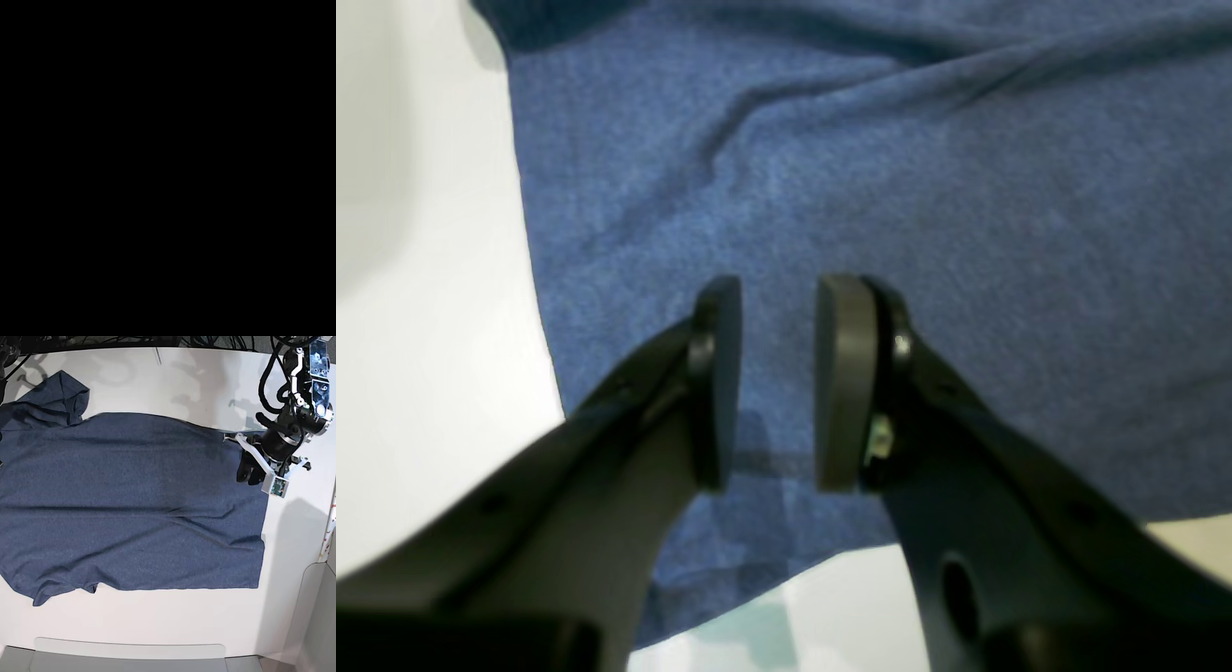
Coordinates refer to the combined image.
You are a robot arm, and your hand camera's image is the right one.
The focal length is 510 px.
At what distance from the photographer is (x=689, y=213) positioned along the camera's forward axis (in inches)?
8.23

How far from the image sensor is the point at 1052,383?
199 millimetres

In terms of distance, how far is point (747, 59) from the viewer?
0.729ft

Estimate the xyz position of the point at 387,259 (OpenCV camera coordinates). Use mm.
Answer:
(-158, -30, 206)

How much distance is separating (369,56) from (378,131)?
0.040 metres

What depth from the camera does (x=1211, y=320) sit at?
206 mm

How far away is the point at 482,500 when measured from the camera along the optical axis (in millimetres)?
63

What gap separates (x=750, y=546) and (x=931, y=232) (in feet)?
0.470

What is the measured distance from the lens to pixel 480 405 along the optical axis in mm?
193

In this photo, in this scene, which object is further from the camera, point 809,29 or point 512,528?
point 809,29

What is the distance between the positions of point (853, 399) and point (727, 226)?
13.4 cm

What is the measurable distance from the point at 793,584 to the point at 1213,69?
0.968 ft

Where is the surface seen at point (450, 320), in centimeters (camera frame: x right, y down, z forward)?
(-13.0, -0.6, 20.1)

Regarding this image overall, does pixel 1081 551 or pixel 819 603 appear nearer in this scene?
pixel 1081 551

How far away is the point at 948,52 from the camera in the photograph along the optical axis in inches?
8.68

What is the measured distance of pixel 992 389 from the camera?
0.198 m
